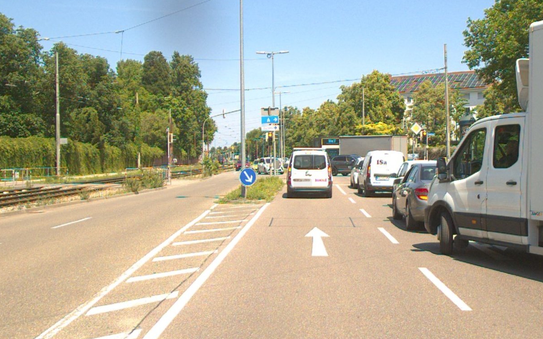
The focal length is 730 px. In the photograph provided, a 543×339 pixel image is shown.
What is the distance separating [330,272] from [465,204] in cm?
283

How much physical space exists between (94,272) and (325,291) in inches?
131

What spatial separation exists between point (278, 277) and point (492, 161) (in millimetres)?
3716

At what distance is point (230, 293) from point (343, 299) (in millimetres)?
1300

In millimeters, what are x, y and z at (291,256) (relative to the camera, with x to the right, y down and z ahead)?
(316, 1310, 11509)

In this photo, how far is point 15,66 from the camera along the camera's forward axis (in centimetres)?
6548

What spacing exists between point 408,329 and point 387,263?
13.8ft

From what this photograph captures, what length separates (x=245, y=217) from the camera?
751 inches

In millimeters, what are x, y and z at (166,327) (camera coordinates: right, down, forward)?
(-933, 1338, 6558)

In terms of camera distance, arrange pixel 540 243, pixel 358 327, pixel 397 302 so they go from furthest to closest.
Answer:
pixel 540 243 > pixel 397 302 > pixel 358 327

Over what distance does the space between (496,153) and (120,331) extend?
21.3 ft

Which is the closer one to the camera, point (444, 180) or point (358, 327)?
point (358, 327)

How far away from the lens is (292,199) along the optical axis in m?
27.3

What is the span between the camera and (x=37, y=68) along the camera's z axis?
213 ft

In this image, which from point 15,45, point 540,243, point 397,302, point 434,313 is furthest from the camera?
point 15,45

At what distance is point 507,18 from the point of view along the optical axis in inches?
2391

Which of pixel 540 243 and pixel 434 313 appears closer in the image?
pixel 434 313

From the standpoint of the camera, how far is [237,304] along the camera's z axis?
7638mm

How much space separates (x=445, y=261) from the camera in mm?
10908

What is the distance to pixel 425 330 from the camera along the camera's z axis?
6458 millimetres

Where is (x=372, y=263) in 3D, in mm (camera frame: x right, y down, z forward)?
(1488, 1319, 10690)

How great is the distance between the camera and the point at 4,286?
8950mm

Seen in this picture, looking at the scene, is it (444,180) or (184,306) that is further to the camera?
(444,180)
